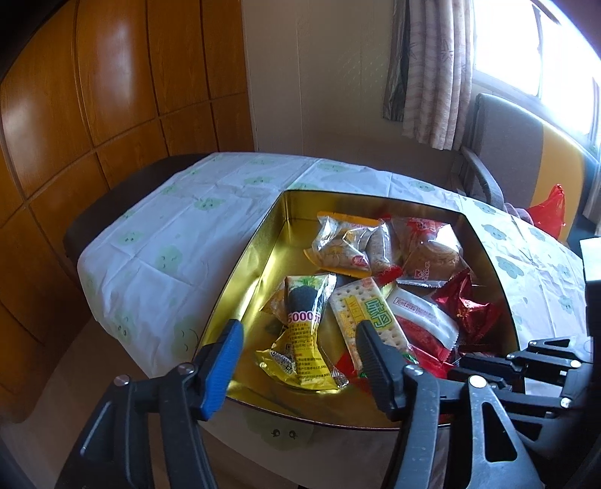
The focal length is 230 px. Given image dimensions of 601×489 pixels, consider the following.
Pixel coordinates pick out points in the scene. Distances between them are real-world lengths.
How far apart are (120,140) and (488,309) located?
1.299 m

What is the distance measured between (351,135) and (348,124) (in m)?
0.072

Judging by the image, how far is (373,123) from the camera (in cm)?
114.9

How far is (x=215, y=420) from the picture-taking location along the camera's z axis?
0.542 feet

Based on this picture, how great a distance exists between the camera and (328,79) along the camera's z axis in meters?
1.068

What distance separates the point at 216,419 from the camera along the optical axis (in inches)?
6.52

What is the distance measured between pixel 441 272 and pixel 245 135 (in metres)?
1.698

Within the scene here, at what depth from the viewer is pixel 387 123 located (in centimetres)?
110.5

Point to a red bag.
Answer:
(548,207)

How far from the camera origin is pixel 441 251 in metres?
0.224

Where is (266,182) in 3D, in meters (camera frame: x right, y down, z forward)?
(-0.067, -0.166, 0.458)

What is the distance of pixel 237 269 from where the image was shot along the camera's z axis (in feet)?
0.713

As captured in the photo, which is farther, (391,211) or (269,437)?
(391,211)

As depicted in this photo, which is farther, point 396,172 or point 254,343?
point 396,172

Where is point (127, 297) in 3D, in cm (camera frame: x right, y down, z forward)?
(-24.1, 5.0, 25.7)

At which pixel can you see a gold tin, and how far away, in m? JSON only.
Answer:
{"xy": [244, 286], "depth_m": 0.237}

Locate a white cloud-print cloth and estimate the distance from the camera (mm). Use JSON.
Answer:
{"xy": [180, 241], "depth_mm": 336}

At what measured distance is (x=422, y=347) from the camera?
17.6cm

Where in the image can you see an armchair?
[507, 151]

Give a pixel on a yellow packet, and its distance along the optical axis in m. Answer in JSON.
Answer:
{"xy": [301, 339], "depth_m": 0.171}

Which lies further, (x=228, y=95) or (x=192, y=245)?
(x=228, y=95)

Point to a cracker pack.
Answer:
(368, 316)

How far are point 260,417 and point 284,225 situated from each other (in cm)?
25.5
